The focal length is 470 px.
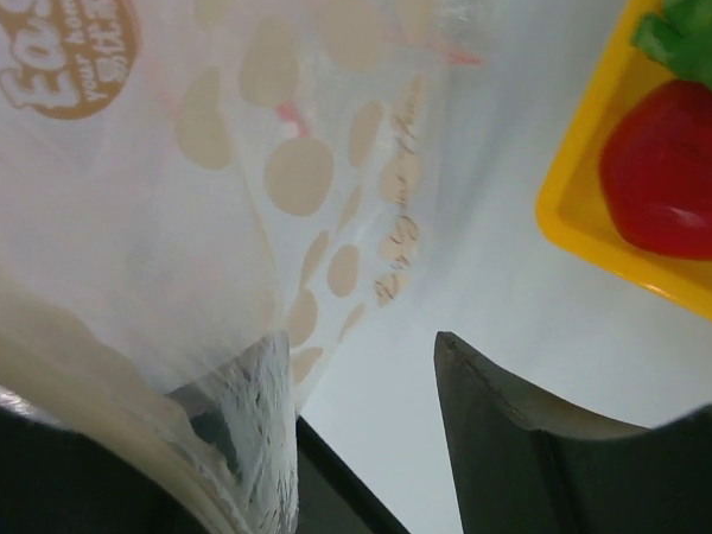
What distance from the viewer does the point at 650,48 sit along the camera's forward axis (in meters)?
0.166

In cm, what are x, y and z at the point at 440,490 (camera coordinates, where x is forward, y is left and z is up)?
(36.8, -6.8, -18.2)

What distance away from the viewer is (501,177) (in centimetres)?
30.0

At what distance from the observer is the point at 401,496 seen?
15.67 inches

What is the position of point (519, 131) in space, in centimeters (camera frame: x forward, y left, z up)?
(28.8, -10.1, 8.4)

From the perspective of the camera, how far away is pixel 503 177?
0.981ft

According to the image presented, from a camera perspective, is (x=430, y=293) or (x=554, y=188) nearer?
(x=554, y=188)

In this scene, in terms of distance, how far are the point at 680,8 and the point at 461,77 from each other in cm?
16.2

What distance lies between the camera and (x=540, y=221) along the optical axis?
227 mm

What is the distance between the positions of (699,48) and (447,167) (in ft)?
0.585

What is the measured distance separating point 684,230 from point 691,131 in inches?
1.49

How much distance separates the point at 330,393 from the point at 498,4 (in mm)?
344

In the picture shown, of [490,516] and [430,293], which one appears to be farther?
[430,293]

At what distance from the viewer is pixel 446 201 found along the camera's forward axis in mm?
329

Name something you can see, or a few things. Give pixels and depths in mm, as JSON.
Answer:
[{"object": "red fruit", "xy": [676, 170], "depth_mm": 176}]

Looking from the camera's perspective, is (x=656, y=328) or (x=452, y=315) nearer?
(x=656, y=328)

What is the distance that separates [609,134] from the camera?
0.209 metres

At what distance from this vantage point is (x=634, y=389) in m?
0.263
